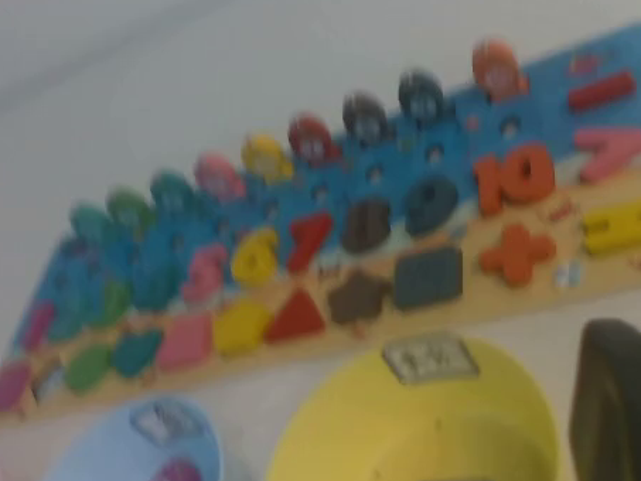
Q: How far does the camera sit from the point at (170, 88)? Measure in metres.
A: 0.792 m.
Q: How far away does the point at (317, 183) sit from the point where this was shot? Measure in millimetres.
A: 541 mm.
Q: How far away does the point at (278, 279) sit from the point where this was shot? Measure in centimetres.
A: 48.9 cm.
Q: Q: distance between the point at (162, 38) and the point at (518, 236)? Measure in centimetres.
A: 57.8 cm.
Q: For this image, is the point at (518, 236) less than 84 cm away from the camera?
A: Yes.
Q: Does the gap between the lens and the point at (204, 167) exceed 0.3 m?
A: Yes.
